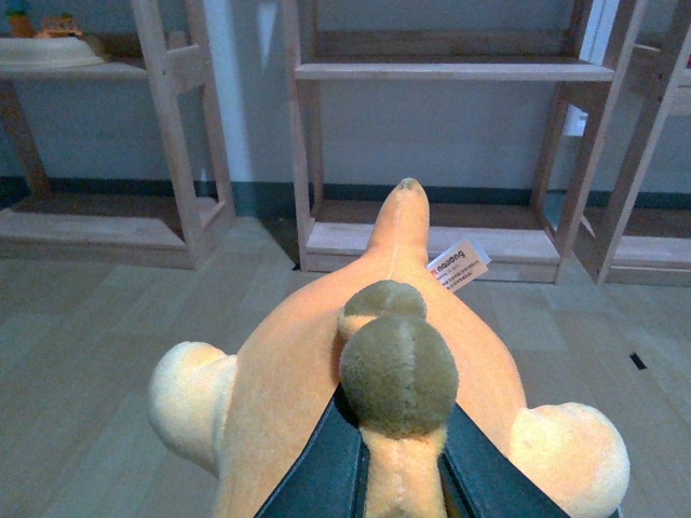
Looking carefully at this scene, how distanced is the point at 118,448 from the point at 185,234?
0.575 meters

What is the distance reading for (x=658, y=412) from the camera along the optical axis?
2.415 feet

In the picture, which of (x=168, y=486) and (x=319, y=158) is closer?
(x=168, y=486)

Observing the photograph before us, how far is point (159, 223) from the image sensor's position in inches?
46.75

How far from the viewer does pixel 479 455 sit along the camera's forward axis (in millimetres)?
67

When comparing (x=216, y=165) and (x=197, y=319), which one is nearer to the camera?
(x=197, y=319)

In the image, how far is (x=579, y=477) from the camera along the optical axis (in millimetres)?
134

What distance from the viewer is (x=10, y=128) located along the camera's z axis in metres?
1.267

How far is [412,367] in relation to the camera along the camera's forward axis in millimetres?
68

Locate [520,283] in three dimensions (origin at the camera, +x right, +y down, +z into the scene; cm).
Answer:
(41.4, 4.7, 101.1)

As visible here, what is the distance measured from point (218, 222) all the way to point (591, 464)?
118.9cm

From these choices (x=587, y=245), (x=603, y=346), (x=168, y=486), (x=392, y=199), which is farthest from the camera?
(x=587, y=245)

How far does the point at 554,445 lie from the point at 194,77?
118.1 cm

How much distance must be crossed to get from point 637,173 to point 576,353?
1.542 ft

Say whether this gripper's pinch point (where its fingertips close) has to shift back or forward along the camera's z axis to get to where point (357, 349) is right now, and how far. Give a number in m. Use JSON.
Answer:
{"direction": "back", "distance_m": 0.028}

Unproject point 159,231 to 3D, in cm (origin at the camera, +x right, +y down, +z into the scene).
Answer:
(-50.1, -8.6, 115.3)

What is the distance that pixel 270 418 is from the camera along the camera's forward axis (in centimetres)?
10.9

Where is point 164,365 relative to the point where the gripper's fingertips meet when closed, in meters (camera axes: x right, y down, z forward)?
(-0.082, 0.019, 0.074)

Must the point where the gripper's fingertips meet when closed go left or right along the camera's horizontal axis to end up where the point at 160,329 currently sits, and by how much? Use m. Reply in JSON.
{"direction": "left", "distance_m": 0.401}

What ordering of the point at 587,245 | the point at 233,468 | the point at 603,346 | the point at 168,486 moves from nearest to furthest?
1. the point at 233,468
2. the point at 168,486
3. the point at 603,346
4. the point at 587,245

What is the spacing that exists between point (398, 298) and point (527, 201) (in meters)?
1.415

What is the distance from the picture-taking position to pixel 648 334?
88.4 centimetres

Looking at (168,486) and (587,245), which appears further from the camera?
(587,245)

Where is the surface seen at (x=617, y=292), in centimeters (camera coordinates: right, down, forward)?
(62.3, 6.8, 97.7)

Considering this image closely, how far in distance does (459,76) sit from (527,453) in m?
0.906

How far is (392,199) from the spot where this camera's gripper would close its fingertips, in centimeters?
13.2

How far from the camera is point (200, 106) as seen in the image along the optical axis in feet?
4.042
